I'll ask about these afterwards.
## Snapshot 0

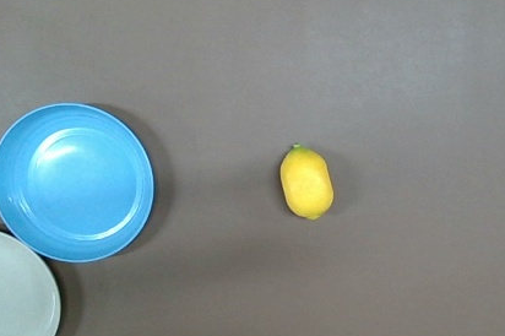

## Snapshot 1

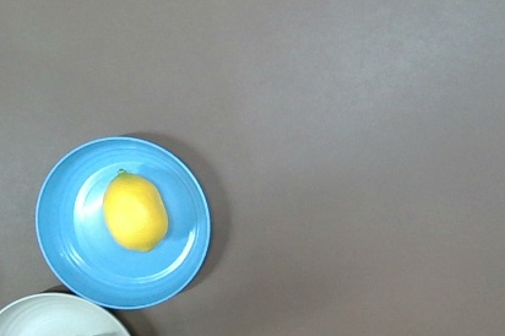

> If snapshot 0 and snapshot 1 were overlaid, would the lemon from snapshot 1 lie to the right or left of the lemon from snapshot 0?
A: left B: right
A
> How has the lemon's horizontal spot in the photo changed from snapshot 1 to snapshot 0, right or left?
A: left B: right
B
